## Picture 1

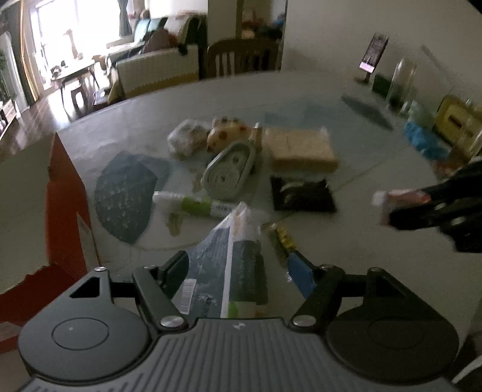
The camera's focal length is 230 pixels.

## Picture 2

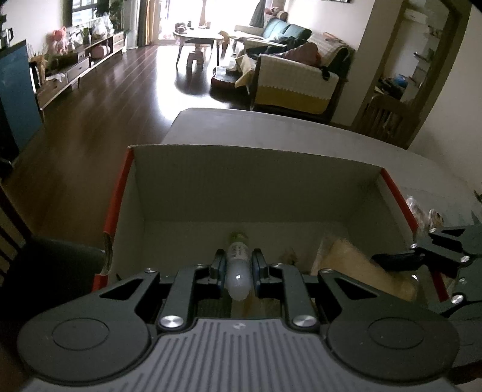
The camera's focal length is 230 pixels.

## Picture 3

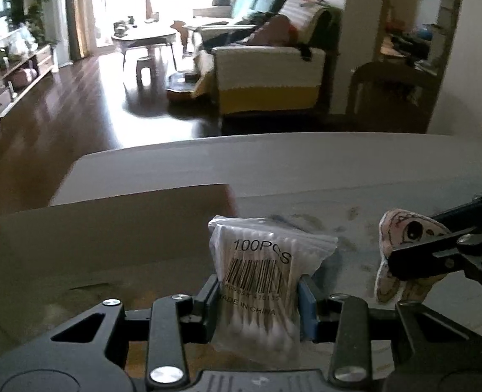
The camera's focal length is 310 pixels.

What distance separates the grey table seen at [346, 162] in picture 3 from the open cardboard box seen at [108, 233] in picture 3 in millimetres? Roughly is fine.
422 mm.
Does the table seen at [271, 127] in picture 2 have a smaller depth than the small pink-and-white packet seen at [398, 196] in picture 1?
Nope.
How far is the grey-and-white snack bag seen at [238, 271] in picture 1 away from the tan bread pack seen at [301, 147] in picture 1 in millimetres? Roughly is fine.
231 mm.
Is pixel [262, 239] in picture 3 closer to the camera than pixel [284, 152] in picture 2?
Yep.
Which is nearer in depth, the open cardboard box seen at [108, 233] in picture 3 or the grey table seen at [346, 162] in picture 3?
The open cardboard box.
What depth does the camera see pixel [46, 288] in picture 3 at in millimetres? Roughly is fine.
328 mm.
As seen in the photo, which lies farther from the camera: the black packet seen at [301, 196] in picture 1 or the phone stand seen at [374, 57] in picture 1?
The phone stand.
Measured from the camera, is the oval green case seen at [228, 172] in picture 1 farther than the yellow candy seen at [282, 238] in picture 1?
Yep.
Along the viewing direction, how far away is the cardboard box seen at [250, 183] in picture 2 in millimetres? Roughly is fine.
232 mm.
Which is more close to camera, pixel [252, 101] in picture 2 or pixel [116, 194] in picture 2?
Pixel [116, 194] in picture 2.
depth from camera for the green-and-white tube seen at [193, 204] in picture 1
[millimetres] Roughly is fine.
255 mm.
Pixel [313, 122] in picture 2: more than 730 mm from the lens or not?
Nope.
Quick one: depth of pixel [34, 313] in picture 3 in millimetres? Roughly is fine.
300 mm.
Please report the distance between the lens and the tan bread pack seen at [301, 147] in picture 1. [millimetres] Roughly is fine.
321 mm.
